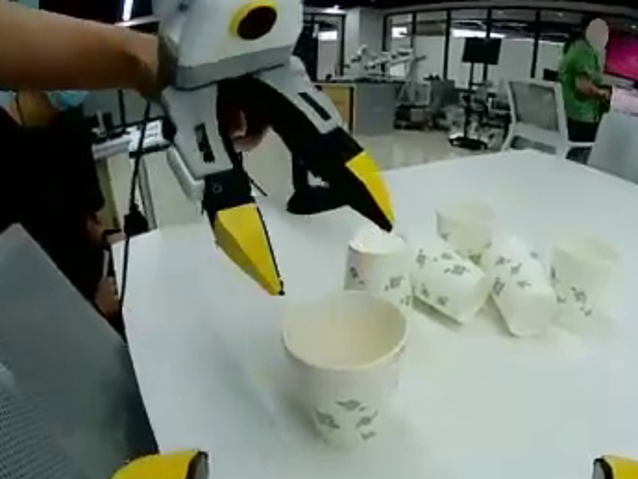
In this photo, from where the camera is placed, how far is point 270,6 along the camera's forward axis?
0.596ft

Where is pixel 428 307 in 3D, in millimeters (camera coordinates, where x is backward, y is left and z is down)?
(-386, -112, 71)

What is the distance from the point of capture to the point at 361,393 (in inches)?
8.04

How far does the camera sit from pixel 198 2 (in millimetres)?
169

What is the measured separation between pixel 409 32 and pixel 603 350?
621.6 centimetres

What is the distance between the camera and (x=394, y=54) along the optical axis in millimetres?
5160

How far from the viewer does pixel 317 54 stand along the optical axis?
5.685m

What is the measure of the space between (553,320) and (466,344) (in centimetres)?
10.4

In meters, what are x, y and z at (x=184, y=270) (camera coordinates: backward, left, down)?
(-0.486, 0.177, 0.038)

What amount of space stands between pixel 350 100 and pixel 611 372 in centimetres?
496.8

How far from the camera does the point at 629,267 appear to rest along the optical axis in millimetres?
435

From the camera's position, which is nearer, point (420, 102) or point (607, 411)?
point (607, 411)

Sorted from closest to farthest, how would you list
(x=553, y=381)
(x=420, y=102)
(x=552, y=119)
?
(x=553, y=381) < (x=552, y=119) < (x=420, y=102)

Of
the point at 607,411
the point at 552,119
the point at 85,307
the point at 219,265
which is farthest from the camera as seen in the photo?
the point at 552,119

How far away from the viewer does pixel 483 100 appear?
4905mm

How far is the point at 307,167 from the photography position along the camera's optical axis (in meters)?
0.246

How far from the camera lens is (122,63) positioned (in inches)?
9.89

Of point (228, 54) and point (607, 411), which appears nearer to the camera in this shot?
point (228, 54)

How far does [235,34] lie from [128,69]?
124mm

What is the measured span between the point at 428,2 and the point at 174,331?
252.74 inches

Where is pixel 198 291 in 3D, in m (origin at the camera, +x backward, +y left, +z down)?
(-0.442, 0.143, 0.058)

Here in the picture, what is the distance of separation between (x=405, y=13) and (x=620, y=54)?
4.093 metres

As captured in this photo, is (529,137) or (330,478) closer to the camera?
(330,478)
